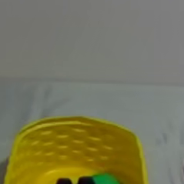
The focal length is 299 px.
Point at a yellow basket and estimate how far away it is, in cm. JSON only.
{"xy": [71, 145], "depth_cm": 48.1}
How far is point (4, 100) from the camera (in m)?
0.66
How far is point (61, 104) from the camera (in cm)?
65.3
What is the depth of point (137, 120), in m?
0.61
